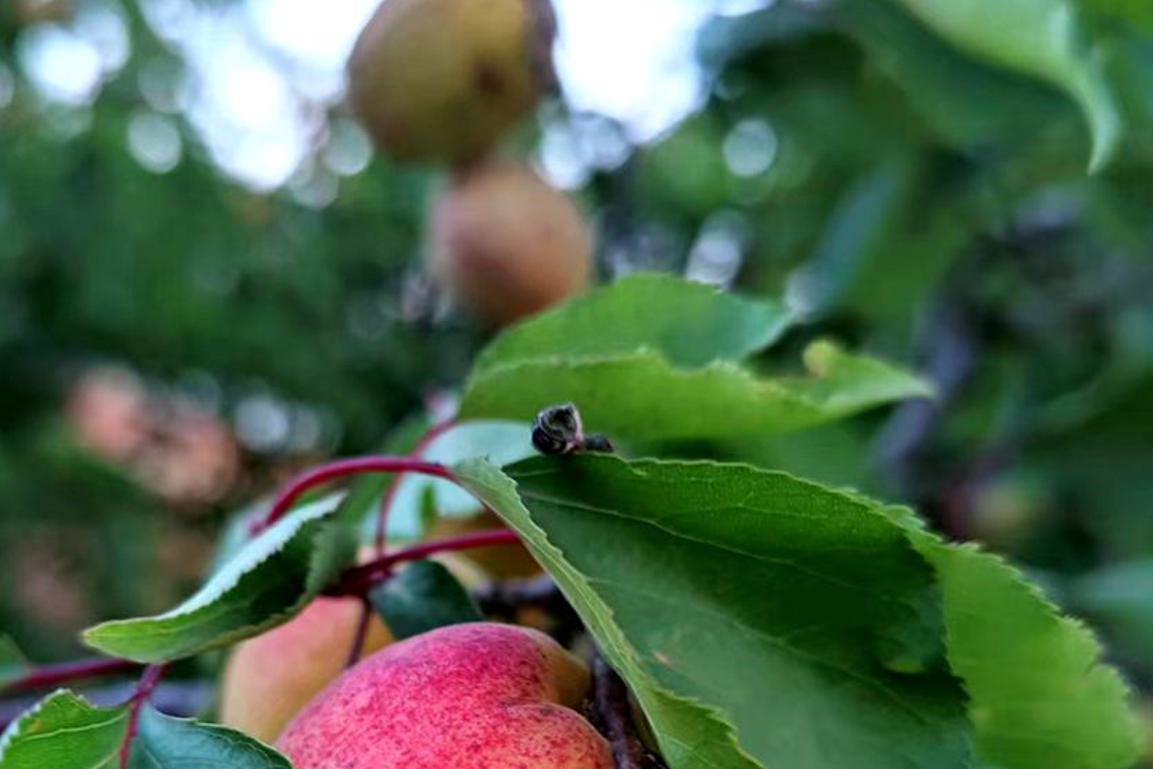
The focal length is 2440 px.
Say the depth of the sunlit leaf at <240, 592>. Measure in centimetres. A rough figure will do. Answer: Roughly 26 cm.
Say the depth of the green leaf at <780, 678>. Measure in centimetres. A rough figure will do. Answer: The camera is 26 cm from the green leaf at <780, 678>.
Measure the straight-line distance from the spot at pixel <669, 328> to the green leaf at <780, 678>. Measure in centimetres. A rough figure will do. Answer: Around 7 cm, point to point.
